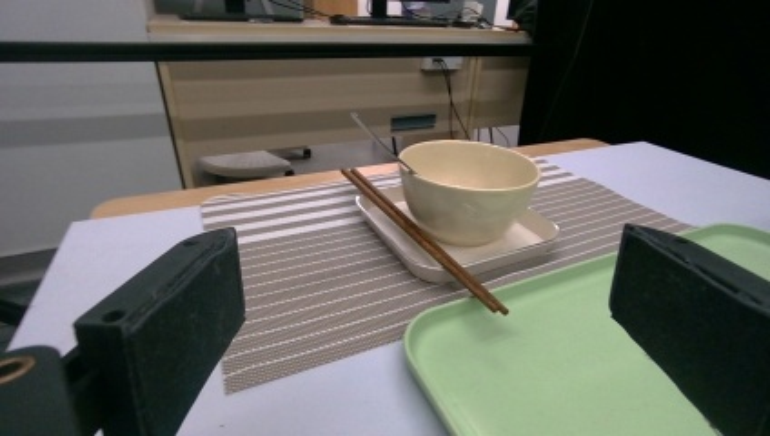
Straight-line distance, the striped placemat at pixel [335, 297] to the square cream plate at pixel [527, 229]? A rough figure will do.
0.20 m

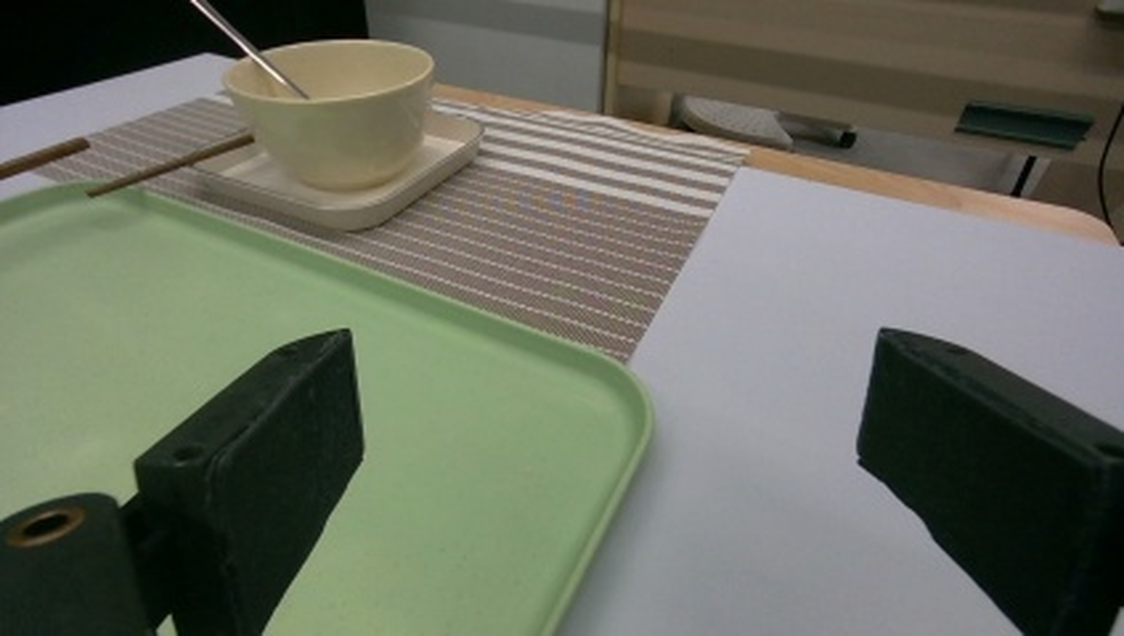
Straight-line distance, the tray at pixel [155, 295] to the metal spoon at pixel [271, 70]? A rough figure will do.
0.17 m

